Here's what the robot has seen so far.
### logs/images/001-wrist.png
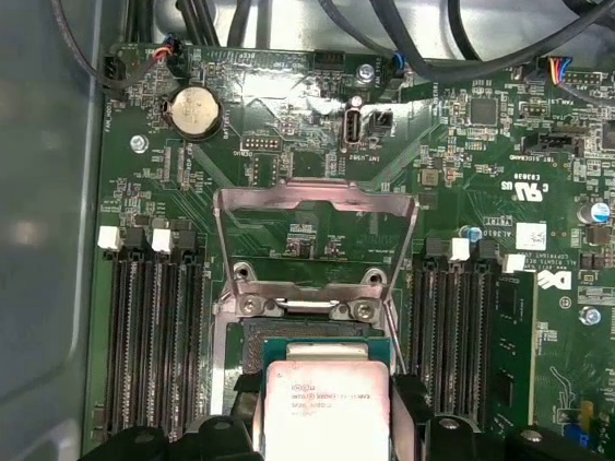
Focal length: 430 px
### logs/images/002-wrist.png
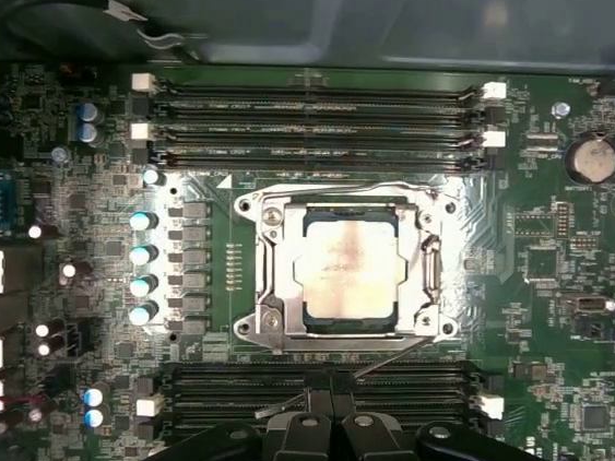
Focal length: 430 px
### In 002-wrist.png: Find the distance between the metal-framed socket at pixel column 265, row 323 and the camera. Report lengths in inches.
7.6 inches

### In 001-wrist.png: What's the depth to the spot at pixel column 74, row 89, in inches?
6.6 inches

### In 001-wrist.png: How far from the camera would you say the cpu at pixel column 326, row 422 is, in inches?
5.6 inches

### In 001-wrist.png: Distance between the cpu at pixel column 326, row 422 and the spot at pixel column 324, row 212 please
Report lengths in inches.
3.3 inches

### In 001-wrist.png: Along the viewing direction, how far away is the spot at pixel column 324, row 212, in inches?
7.3 inches

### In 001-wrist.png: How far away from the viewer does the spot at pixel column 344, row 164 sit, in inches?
7.3 inches

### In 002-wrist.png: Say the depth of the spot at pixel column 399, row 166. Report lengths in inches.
7.9 inches

